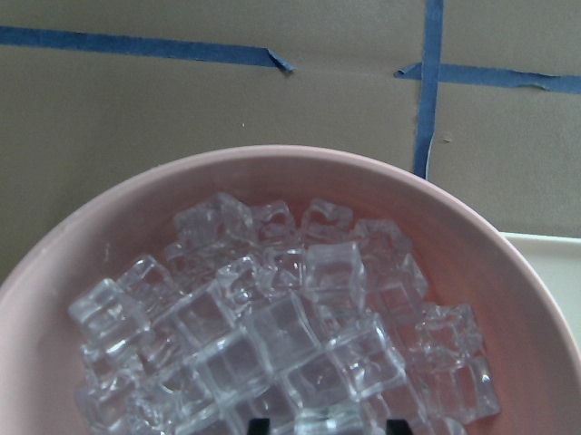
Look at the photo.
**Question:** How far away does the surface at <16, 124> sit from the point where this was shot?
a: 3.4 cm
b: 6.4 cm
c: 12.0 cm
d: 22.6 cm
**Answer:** d

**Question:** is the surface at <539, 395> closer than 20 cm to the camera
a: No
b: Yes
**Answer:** b

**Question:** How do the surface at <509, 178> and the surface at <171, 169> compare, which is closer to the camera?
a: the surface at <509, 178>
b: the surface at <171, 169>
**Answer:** b

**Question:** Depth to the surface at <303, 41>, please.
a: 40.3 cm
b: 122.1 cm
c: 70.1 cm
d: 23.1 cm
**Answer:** d

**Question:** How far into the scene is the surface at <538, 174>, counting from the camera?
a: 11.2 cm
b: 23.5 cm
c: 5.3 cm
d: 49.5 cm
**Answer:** b

